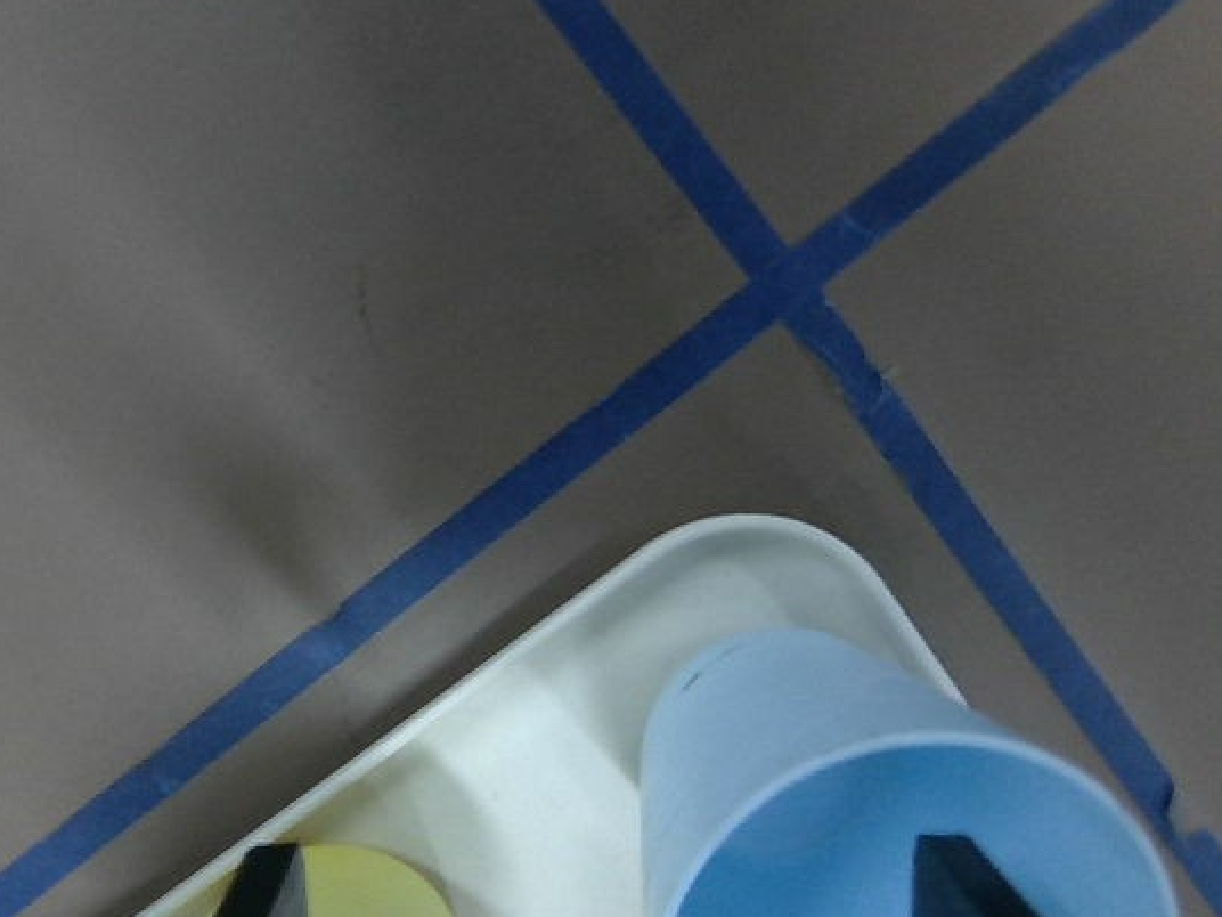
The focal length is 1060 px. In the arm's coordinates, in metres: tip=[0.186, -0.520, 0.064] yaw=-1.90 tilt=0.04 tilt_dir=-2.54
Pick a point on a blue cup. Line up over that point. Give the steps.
Blue cup: pixel (801, 760)
Going straight down, the gripper lands at: (570, 712)
Gap right in the image ~ 0.027 m
Gap up in the image ~ 0.021 m (measured in the arm's xy plane; from this camera angle, the point appears below the landing spot)
Image right, in the arm's axes = (cos(yaw), sin(yaw)) = (cos(-1.90), sin(-1.90)) = (-0.323, -0.946)
Image up, in the arm's axes = (-sin(yaw), cos(yaw)) = (0.946, -0.323)
Move = gap right * image right + gap up * image up = 0.027 * (-0.323, -0.946) + 0.021 * (0.946, -0.323) = (0.011, -0.032) m
Target = tip + move = (0.186, -0.520) + (0.011, -0.032) = (0.197, -0.552) m
Length of the move = sqrt(0.011**2 + (-0.032)**2) = 0.034 m
Already lined up (within 0.02 m)? 0.034 >= 0.02, so no
